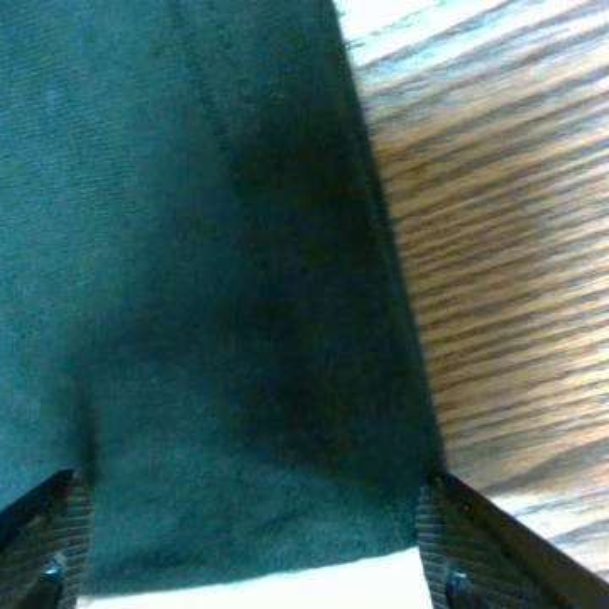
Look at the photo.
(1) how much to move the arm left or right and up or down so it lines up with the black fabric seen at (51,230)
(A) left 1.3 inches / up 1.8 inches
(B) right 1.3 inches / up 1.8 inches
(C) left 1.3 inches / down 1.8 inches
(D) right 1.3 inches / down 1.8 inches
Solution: (A) left 1.3 inches / up 1.8 inches
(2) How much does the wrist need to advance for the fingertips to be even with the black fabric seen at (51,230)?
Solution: 0.5 inches
